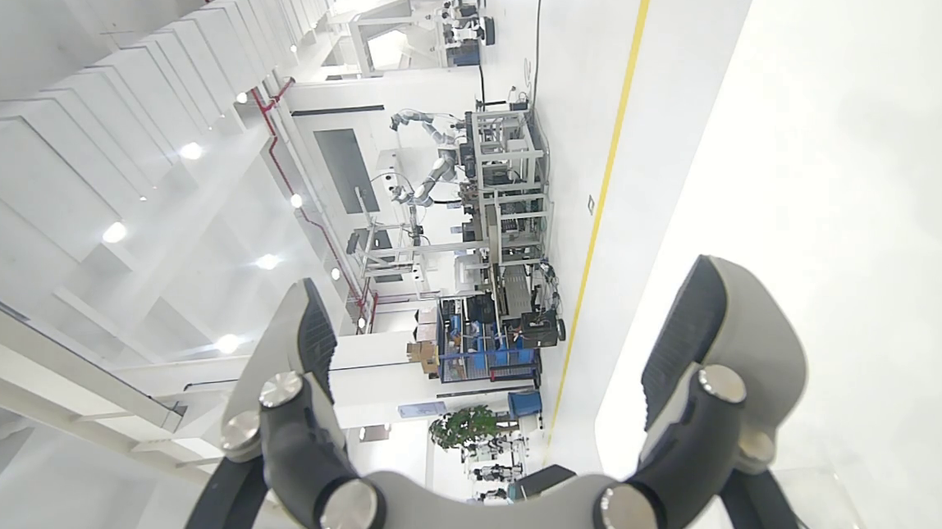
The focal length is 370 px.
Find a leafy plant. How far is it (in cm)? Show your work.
Location: (473, 422)
Opposite edges: (431, 438), (495, 415)
Size in pixels = √((495 - 431)² + (438 - 415)²) = 68 px
True size ≈ 107.9 cm
Distance = focal length · true size / size in pixels = 370 · 107.9 / 68 = 587.1 cm
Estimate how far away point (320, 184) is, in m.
6.708
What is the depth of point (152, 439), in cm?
443.9
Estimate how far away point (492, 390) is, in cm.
560.1
